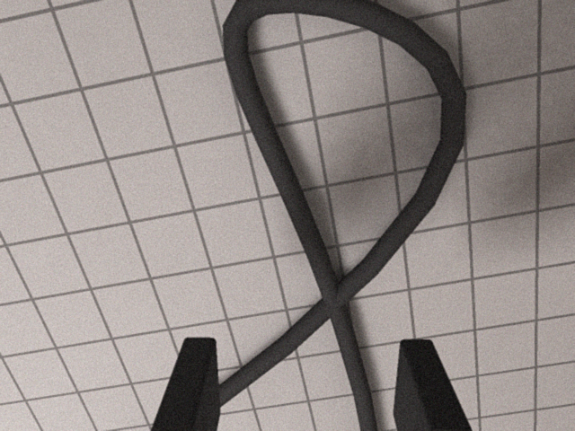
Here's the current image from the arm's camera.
Question: how far till the fingertips are even with the spot at pixel column 132, row 266
Report lengths in cm.
Answer: 4.6 cm from the fingertips.

Question: Work out how the tool tip must move in its own frame to touch the spot at pixel column 291, row 15. Report lengths in cm.
Answer: Roughly 0.4 cm left, 8.4 cm up and 4.2 cm forward.

Question: State the lateral offset of the spot at pixel column 574, row 237 with respect to the gripper tips. Report lengths in cm.
Answer: 8.7 cm right, approximately.

Question: In order to align with the spot at pixel column 132, row 266, should the arm translate left or right?
Answer: It's left for the spot at pixel column 132, row 266.

Question: How far does the hand have to reach forward to get level with the spot at pixel column 574, row 237? Report lengths in cm.
Answer: 4.7 cm along the approach axis.

